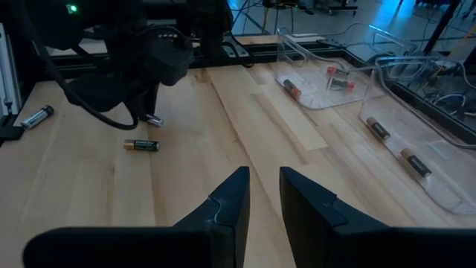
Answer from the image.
Q: How far is it from the fingertips to the black-and-copper battery @ (42, 115)? No need to be exact.
A: 43 cm.
